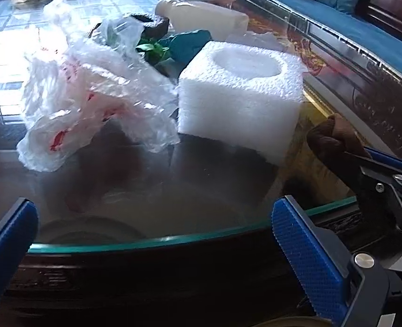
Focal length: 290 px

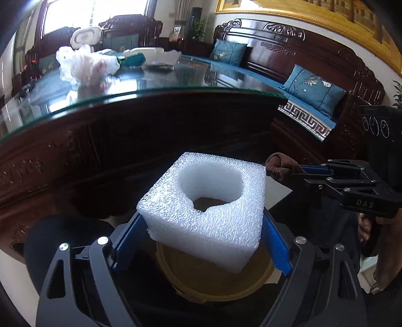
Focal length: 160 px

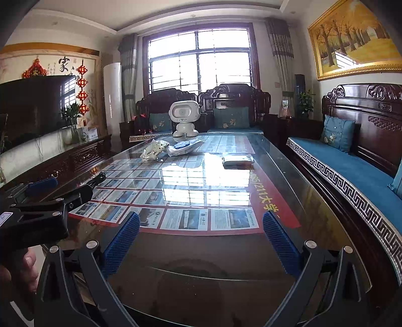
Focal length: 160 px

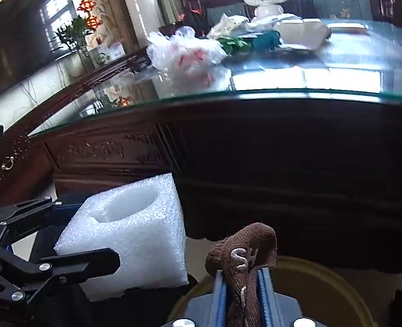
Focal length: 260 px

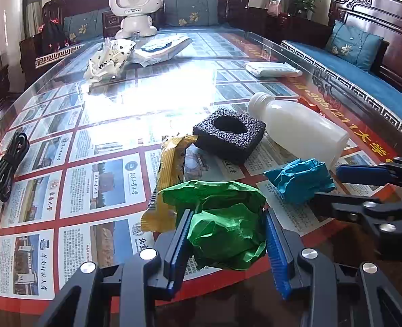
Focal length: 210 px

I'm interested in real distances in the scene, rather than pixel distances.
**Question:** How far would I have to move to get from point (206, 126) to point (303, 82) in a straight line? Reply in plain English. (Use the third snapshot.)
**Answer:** approx 1597 mm

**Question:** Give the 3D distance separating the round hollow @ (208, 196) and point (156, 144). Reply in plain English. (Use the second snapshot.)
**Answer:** The distance is about 165 mm.

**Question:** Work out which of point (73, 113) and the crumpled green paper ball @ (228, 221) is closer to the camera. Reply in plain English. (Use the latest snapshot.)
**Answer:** Pretty sure it's the crumpled green paper ball @ (228, 221).

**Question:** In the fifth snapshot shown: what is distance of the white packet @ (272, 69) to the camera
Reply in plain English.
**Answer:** I'd say 431 mm.

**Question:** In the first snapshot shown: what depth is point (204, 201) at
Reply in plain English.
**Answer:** That's 179 mm.

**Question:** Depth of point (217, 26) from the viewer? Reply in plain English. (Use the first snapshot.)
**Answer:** 324 mm from the camera.

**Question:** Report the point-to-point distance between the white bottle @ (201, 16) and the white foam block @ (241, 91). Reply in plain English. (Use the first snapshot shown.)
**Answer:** About 211 mm apart.

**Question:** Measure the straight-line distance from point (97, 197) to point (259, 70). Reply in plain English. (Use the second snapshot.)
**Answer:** I'd say 1734 mm.

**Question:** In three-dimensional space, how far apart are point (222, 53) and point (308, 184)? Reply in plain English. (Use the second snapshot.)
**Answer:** I'd say 1907 mm.

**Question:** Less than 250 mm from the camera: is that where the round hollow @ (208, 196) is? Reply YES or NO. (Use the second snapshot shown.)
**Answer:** YES

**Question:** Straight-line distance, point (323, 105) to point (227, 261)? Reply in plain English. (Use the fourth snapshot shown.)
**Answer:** It's about 177 mm.

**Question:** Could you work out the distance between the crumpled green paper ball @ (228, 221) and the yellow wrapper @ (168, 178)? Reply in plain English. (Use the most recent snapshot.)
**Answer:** About 80 mm.

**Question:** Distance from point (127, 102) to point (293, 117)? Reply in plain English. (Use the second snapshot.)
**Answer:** I'd say 813 mm.

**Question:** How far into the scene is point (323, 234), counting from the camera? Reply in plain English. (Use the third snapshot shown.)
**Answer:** Its depth is about 217 mm.

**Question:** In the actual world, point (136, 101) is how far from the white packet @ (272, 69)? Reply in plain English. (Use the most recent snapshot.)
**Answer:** About 313 mm, straight-line.

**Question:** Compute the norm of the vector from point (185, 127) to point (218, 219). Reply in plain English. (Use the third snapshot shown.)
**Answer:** Just about 1031 mm.

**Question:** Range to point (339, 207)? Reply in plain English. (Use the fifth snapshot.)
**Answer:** Approximately 116 mm.

